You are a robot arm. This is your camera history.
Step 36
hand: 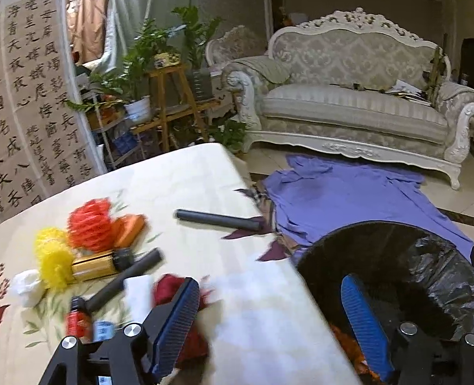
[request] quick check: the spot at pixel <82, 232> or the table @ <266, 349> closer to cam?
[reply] table @ <266, 349>
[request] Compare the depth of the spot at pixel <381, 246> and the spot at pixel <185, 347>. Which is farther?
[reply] spot at pixel <381, 246>
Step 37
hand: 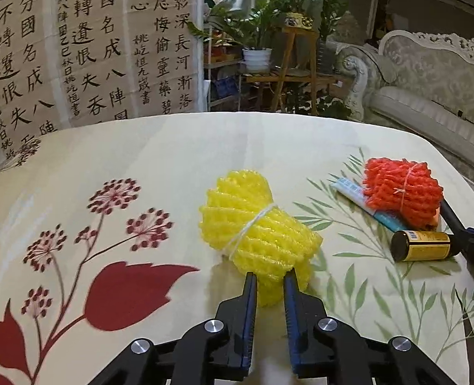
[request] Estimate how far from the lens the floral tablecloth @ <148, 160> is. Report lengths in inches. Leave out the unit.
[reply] 10.3
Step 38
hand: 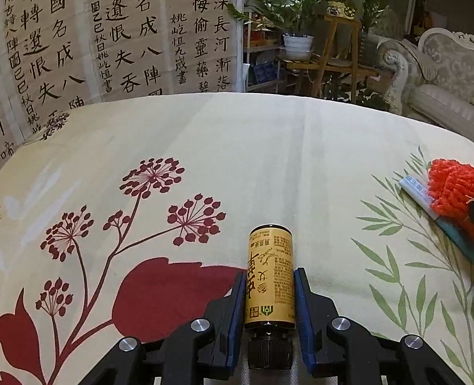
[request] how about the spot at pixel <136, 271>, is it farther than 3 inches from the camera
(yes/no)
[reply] yes
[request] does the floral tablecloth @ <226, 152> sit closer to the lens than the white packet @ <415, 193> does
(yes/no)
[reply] no
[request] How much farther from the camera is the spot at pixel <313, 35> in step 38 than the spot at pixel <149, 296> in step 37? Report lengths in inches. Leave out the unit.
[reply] 36.5
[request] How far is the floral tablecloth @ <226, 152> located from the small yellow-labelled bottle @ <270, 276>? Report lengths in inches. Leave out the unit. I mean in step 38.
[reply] 5.5
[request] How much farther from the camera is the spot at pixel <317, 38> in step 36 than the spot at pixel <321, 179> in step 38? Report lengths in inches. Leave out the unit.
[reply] 61.5
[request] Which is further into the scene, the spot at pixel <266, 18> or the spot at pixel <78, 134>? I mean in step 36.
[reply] spot at pixel <266, 18>
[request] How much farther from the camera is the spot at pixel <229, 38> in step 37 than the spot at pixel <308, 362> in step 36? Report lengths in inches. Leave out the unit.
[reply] 43.4
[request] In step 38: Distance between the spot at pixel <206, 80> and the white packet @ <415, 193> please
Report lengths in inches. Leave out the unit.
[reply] 39.1
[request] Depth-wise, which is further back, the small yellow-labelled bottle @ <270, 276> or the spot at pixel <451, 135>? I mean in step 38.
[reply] spot at pixel <451, 135>
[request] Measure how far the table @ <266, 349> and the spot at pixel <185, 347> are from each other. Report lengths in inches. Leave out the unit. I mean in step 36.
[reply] 2.2
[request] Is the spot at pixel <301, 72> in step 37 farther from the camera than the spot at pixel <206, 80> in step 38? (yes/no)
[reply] yes
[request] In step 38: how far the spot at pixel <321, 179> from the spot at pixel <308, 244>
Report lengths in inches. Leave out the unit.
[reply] 2.6
